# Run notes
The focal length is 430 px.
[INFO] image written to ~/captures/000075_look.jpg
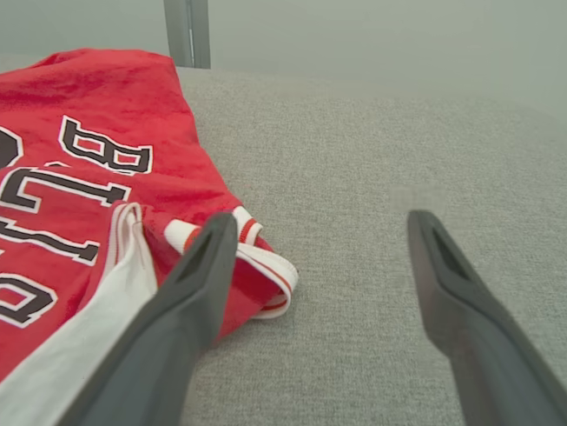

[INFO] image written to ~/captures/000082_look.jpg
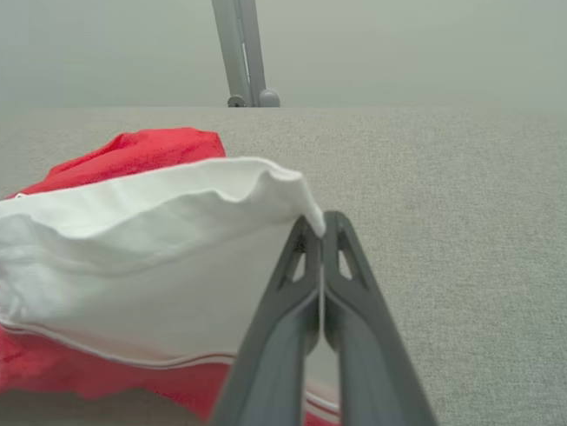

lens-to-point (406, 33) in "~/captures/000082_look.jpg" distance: 24.4 inches
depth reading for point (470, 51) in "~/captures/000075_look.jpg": 25.6 inches
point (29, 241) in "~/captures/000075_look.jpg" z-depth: 8.0 inches
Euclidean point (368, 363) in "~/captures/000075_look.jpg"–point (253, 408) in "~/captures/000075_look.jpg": 2.1 inches
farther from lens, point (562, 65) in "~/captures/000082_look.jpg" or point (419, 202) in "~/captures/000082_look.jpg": point (562, 65) in "~/captures/000082_look.jpg"
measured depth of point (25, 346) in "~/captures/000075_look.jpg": 6.9 inches
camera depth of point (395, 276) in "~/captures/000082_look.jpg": 11.4 inches
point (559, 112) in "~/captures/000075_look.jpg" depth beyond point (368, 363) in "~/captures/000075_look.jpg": 20.5 inches
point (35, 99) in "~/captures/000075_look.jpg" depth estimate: 10.3 inches
